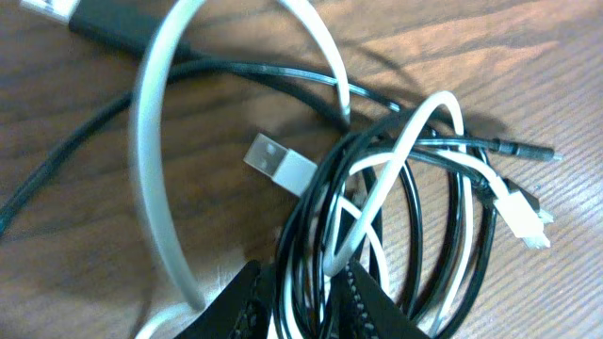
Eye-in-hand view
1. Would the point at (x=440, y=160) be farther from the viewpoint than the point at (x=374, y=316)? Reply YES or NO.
YES
